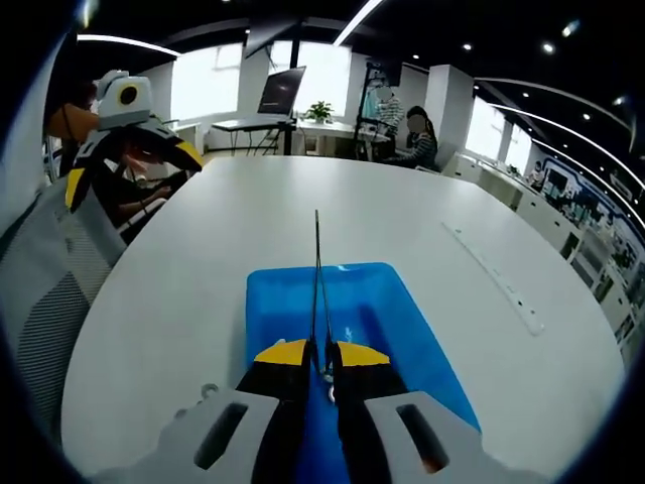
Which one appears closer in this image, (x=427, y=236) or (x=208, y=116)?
(x=427, y=236)

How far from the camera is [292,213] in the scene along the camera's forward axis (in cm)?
35.1

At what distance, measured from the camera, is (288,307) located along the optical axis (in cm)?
17.7

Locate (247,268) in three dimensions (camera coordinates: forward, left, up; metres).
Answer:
(0.233, 0.087, -0.026)

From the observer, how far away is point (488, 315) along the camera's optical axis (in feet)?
0.661

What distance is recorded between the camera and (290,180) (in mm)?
483

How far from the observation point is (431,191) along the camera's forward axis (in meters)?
0.574

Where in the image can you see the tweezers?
(317,266)

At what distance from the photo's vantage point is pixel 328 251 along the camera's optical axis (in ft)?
0.907

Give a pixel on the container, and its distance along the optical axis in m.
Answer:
[363,304], 0.197 m

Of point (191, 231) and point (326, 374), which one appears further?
point (191, 231)

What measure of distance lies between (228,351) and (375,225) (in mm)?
287

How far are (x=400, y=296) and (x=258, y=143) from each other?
4.497 m

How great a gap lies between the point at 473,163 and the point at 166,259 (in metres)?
3.396

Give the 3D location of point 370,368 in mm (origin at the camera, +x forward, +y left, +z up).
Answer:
(78, -20, -52)

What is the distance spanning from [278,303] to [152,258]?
0.199m

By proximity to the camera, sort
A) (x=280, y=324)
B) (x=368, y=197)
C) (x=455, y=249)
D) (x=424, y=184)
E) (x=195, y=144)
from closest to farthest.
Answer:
(x=280, y=324)
(x=455, y=249)
(x=368, y=197)
(x=424, y=184)
(x=195, y=144)

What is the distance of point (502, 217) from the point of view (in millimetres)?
530

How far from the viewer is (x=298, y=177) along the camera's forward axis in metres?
0.505
